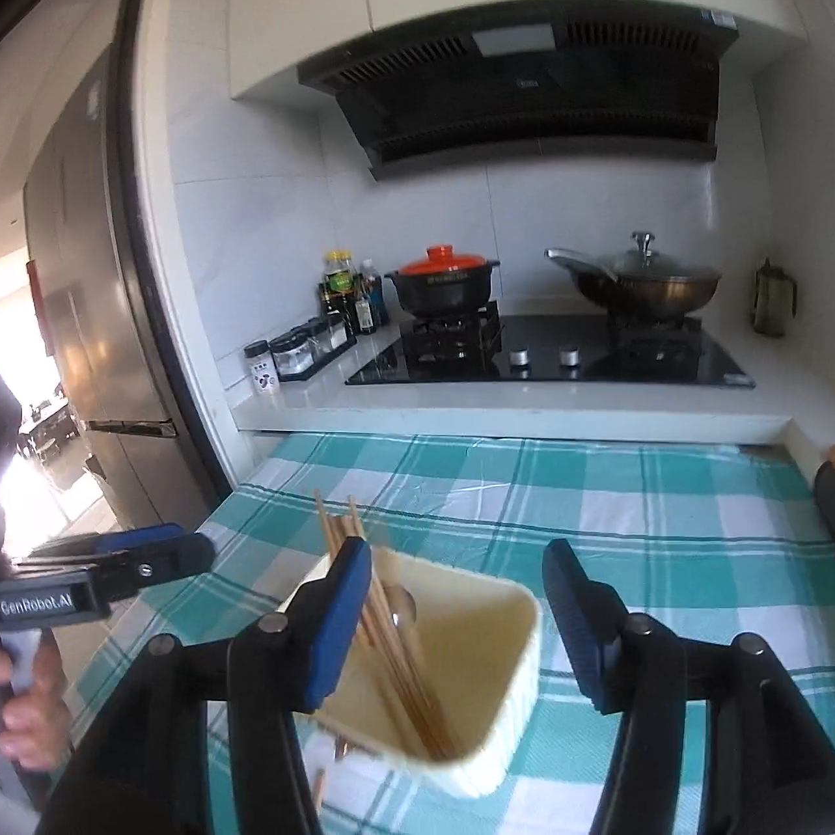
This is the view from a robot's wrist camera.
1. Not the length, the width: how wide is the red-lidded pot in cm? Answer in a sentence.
The red-lidded pot is approximately 20.9 cm in width.
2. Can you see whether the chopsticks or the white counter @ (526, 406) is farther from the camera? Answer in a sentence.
Seen from the camera, of the chopsticks and the white counter the further one is the white counter.
